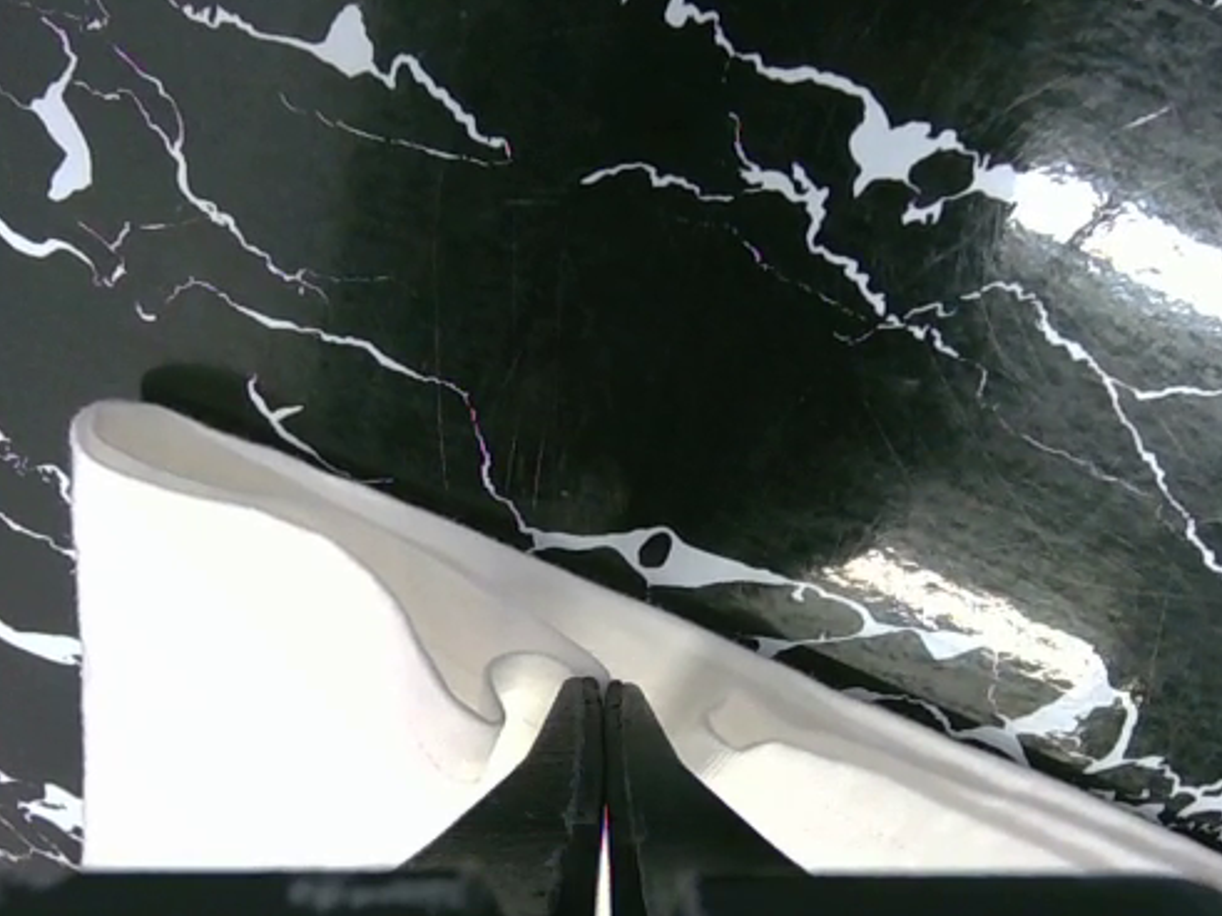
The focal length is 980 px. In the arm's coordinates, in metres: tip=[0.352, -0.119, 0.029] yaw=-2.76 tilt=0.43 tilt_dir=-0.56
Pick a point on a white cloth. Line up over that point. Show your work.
White cloth: at (324, 663)
Spot straight below the gripper: (629, 650)
Offset right in the image ≈ -0.057 m
Offset up in the image ≈ -0.011 m
Image right, in the arm's axes = (cos(yaw), sin(yaw)) = (cos(-2.76), sin(-2.76)) = (-0.928, -0.372)
Image up, in the arm's axes = (-sin(yaw), cos(yaw)) = (0.372, -0.928)
Move = offset right · image right + offset up · image up = -0.057 · (-0.928, -0.372) + (-0.011) · (0.372, -0.928) = (0.049, 0.031) m
Goal = tip + move = (0.352, -0.119) + (0.049, 0.031) = (0.401, -0.088) m
Distance to move = √(0.049² + 0.031²) = 0.058 m
Lined up already (within 0.02 m)? 0.058 ≥ 0.02, so no
